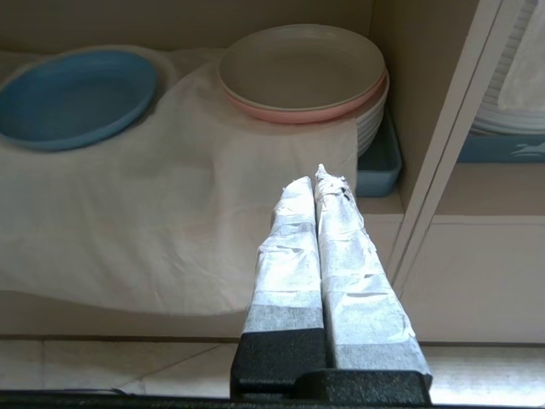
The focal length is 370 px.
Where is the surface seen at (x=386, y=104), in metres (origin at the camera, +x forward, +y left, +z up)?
(0.468, -0.148, 0.129)

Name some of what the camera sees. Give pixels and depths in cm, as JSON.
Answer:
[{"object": "blue tray", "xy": [543, 149], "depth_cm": 43.3}]

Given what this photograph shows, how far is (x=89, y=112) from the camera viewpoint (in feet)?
1.514

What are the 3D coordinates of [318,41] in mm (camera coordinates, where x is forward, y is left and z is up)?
(493, -62, 221)

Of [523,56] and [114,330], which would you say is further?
[114,330]

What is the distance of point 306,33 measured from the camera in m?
0.498

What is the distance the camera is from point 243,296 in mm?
459

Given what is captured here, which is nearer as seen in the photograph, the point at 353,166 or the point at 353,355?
the point at 353,355

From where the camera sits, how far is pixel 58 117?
1.497 ft

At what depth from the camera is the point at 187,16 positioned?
0.592 meters

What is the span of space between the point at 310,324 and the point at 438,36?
31.8 cm

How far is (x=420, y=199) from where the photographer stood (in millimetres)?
391

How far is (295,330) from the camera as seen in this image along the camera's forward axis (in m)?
0.076

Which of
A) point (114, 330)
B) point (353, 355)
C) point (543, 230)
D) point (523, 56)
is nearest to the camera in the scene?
point (353, 355)

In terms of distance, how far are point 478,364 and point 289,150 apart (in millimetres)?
643

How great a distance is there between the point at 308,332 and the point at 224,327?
634 mm

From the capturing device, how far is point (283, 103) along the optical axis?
0.419 metres

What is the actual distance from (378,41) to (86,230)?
1.541 feet
